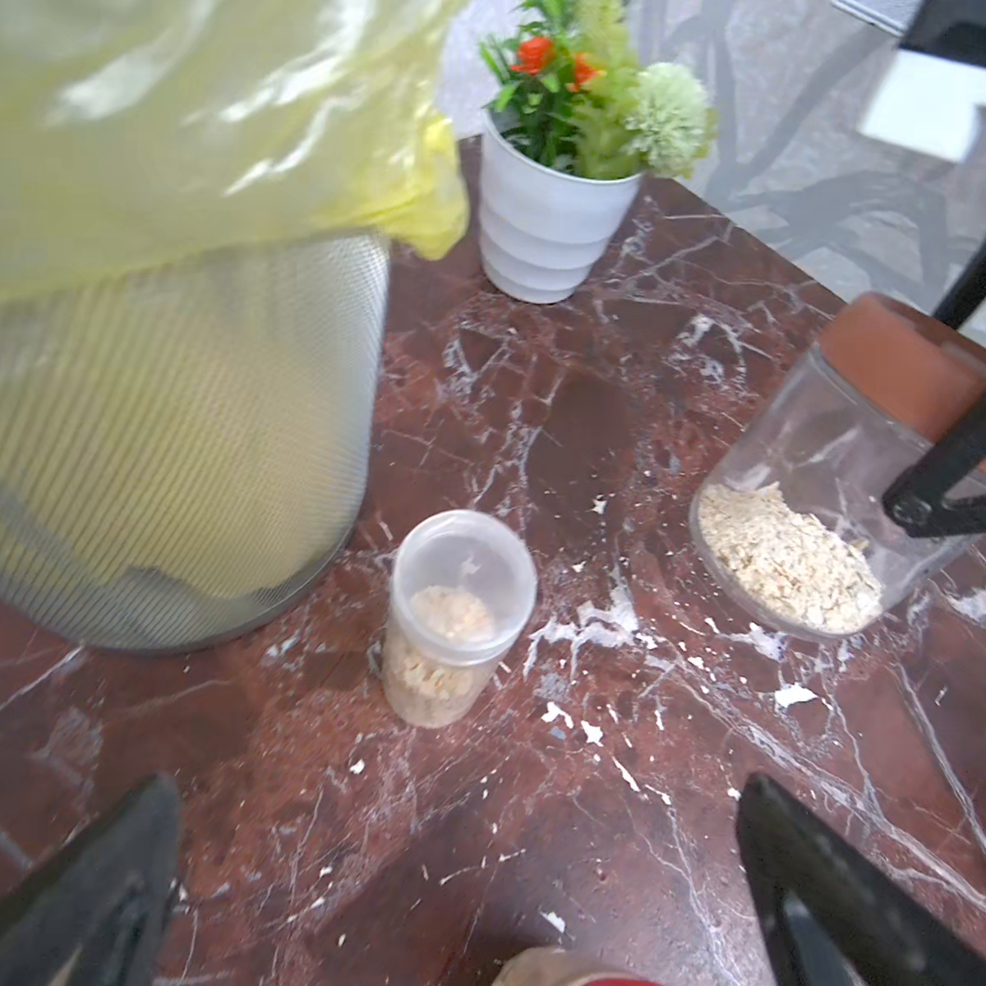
In the gripper's camera frame, the direction toward the white flower pot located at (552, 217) is up.
The off-center distance of the white flower pot from the gripper centerline is 0.065 meters to the right.
Only counting the approach direction, the white flower pot is forward of the fingertip plane by 0.384 meters.
